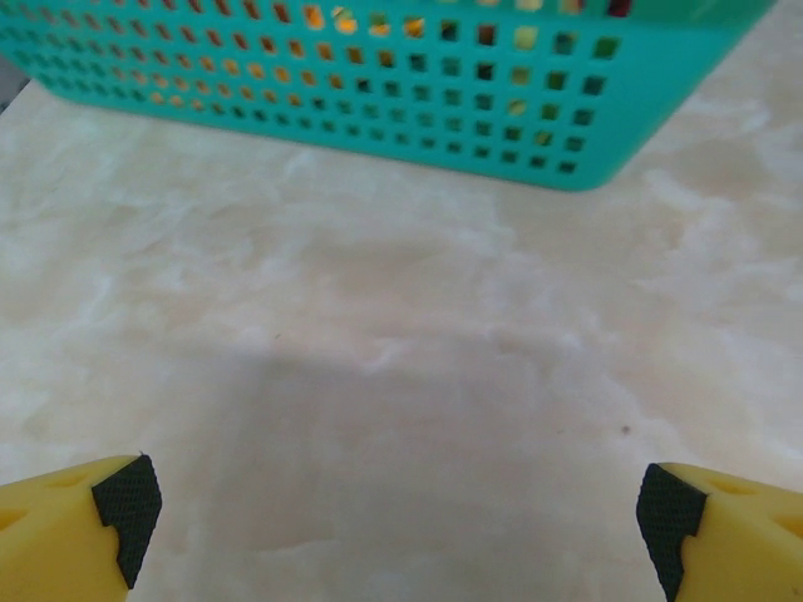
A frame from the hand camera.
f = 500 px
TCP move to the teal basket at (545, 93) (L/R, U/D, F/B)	Right 4.5 cm / up 6.4 cm / forward 9.4 cm.
